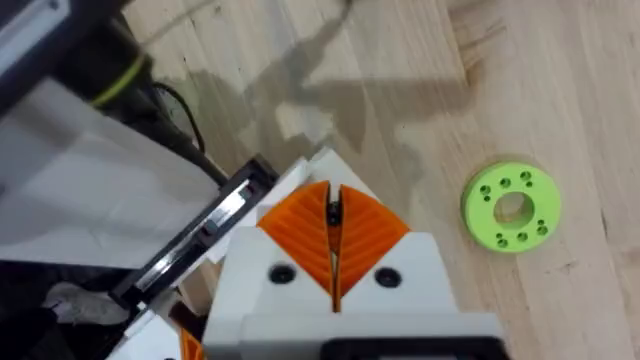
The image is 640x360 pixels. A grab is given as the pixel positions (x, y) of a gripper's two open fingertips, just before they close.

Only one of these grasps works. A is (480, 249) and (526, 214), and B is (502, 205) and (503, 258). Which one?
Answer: B

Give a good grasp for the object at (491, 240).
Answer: [[508, 210], [525, 146]]

